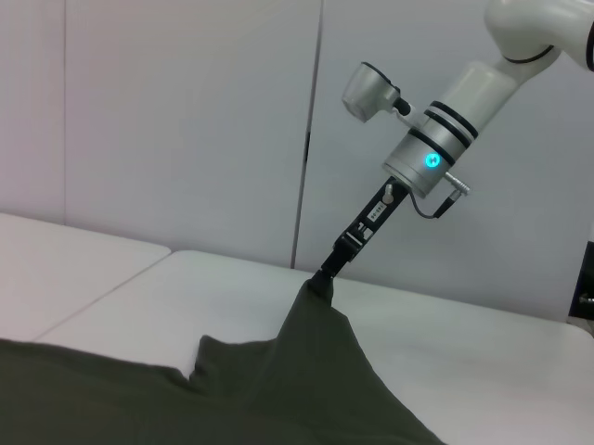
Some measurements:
How far is pixel 355,315 from where the picture was taken? Answer in cm. No need to be exact. Use a full sentence. In camera coordinates, pixel 355,315 has a depth of 71 cm.
Point to the cloth. 306,390
